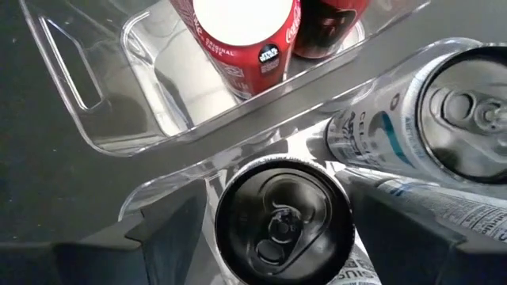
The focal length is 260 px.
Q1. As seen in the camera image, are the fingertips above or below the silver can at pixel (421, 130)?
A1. below

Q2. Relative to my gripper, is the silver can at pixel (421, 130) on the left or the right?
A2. right

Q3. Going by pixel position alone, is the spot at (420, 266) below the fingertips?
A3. yes

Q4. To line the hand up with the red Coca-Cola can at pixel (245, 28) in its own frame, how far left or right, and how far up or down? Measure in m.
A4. left by 0.015 m, up by 0.065 m

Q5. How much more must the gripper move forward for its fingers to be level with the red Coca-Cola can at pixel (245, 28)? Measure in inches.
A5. 2.1 in

